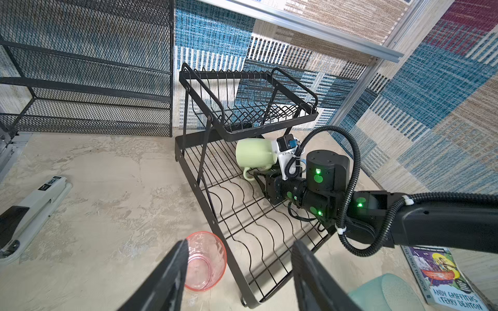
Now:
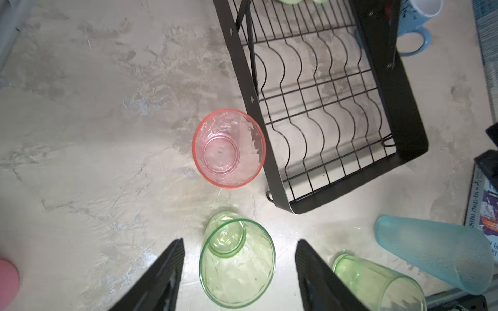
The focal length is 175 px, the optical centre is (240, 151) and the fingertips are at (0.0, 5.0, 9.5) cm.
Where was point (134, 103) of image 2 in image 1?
[127, 248]
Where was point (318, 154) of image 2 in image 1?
[273, 252]
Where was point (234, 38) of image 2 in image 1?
[197, 188]
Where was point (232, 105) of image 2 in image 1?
[201, 229]
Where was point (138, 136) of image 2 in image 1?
[128, 275]
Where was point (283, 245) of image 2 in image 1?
out of view
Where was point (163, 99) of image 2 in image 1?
[150, 239]
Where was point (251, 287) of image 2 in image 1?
out of view
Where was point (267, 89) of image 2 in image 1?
[223, 212]
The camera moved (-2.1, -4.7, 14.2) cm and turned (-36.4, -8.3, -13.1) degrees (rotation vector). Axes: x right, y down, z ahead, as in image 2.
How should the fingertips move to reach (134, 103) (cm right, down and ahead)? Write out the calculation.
Same point in image 1: (127, 248)
Lens distortion: small
With the camera's turn undone = (127, 248) rotated by (36.4, 8.3, 13.1) degrees = (163, 106)
Disparity in x = 163 - 134 = 29 px
Pixels from centre = 163 - 240 = -77 px
Depth = (focal length · move right - pixels from centre · move ahead) / disparity = (175 · (-2.1) - (-77) · 14.2) / 29 = (-367.5 - (-1093.4)) / 29 = 725.9 / 29 = 25.0 cm
Right of the camera ≈ -15.2 cm
Down from the camera ≈ -6.4 cm
Offset = (right, down, depth) - fingertips = (-15.2, -6.4, 25.0) - (0.0, 5.0, 9.5) = (-15.2, -11.4, 15.5) cm
Between the fingers? no
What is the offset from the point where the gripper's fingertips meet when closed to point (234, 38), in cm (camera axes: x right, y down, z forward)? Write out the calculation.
Same point in image 1: (197, 188)
Lens distortion: small, but non-square pixels can throw off triangulation
Estimated depth ≈ 24.7 cm
Right of the camera ≈ -0.9 cm
Down from the camera ≈ -14.9 cm
Offset = (right, down, depth) - fingertips = (-0.9, -14.9, 24.7) - (0.0, 5.0, 9.5) = (-0.9, -19.9, 15.2) cm
Between the fingers? no
